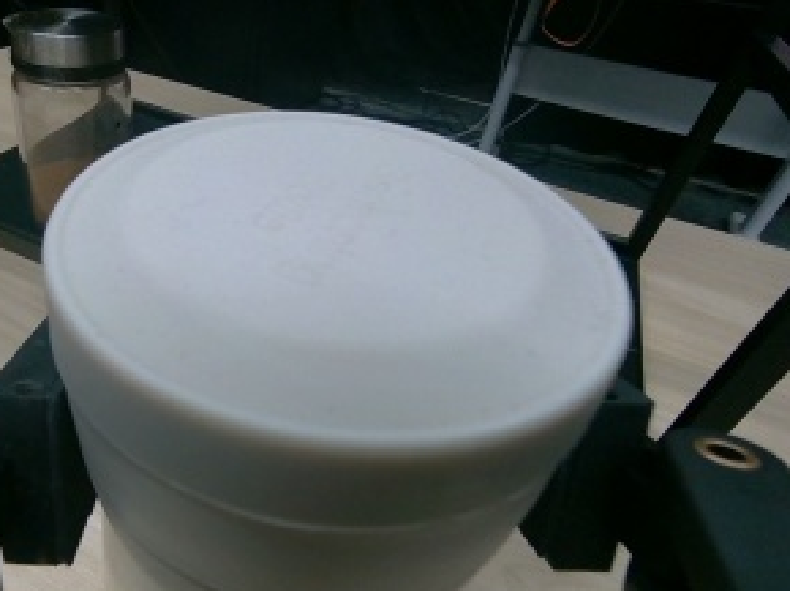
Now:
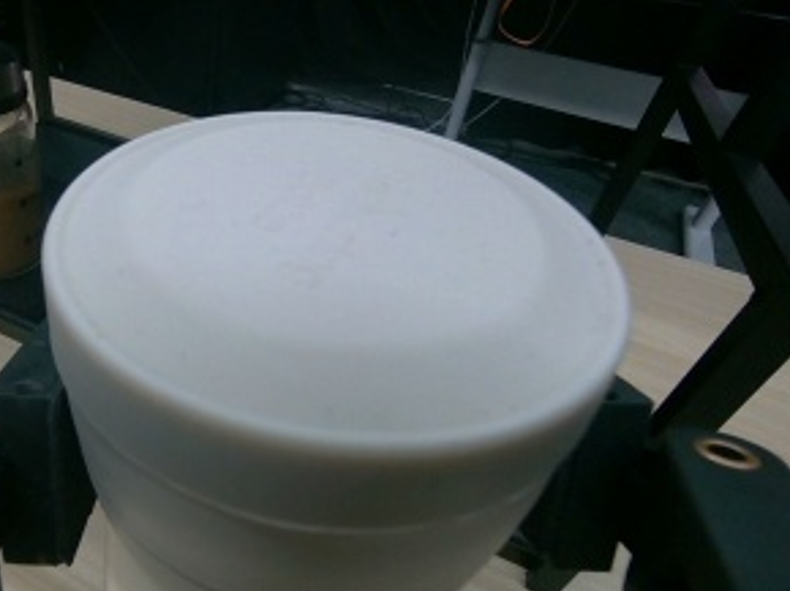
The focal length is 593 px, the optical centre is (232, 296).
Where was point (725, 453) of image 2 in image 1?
on the gripper
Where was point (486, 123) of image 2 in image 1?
[523, 129]
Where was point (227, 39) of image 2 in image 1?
[267, 42]
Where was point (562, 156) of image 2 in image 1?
[603, 161]
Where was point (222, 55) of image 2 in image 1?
[261, 58]
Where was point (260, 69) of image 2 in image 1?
[297, 72]
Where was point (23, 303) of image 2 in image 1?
hidden
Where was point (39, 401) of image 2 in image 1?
on the gripper
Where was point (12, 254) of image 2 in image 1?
hidden
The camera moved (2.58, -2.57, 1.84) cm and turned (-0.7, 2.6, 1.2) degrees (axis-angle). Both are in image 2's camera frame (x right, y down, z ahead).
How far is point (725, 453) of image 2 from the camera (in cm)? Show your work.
Same point in image 1: it moves with the camera, so can't triangulate
Depth ≈ 6.5 cm
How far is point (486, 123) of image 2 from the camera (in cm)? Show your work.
Same point in image 1: (523, 129)
Lens distortion: small
Corrected for the turn = (523, 129) rotated by (0.7, -2.6, -1.2) degrees = (488, 119)
Disparity in y = 119 − 123 = -4 px, too small to triangulate
Depth ≈ 225.0 cm
